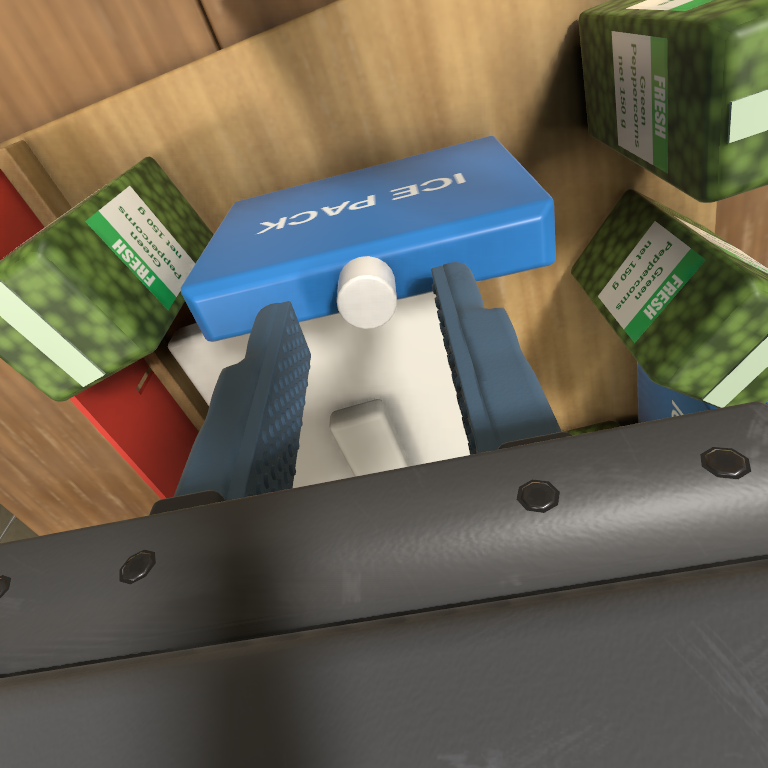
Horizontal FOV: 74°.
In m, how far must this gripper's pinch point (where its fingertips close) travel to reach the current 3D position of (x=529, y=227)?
0.055

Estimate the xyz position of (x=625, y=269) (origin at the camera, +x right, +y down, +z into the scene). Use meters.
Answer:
(0.105, -0.050, 0.222)

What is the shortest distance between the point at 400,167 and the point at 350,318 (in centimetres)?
9.8

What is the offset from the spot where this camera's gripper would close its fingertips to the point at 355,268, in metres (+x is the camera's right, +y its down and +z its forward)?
(-0.004, -0.013, 0.001)

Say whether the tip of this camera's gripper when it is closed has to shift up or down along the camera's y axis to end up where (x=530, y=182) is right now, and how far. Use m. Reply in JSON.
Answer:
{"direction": "up", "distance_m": 0.045}

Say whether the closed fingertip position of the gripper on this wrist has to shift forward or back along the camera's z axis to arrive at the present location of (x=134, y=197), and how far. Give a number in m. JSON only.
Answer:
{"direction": "forward", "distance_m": 0.047}

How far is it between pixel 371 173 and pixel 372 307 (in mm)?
97

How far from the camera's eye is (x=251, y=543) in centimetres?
6.4

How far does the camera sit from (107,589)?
0.207ft

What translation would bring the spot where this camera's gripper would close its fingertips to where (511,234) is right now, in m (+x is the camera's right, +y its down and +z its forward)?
(0.043, -0.024, 0.003)

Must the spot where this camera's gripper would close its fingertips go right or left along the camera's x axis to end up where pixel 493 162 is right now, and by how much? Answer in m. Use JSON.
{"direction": "right", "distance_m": 0.046}

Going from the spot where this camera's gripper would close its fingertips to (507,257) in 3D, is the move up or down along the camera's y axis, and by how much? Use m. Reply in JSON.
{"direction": "up", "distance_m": 0.018}

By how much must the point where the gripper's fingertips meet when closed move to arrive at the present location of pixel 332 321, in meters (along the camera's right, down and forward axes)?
(-0.021, -0.010, 0.103)

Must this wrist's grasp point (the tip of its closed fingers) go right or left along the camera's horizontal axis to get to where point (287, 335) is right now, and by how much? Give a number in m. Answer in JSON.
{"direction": "left", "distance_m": 0.021}

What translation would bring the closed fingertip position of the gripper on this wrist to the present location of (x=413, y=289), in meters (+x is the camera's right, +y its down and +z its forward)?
(0.014, -0.009, 0.013)

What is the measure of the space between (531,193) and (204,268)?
0.111 metres

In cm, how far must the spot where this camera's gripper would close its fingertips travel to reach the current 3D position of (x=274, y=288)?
3.4

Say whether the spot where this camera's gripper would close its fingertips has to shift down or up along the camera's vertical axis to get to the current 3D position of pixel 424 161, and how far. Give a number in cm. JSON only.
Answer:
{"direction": "up", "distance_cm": 7.3}

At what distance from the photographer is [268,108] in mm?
220

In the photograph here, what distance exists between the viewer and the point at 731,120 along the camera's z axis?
0.430ft
